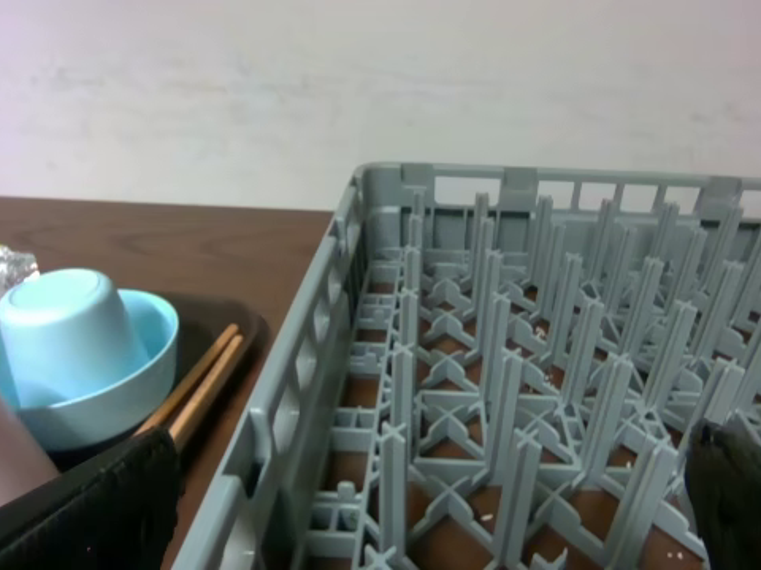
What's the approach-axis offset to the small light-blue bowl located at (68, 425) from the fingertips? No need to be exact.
The small light-blue bowl located at (68, 425): 0.15 metres.
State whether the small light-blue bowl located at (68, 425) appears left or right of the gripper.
Going by the photo, left.
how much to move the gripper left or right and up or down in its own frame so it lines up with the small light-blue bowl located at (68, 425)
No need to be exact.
Move 0.20 metres to the left and 0.12 metres down.
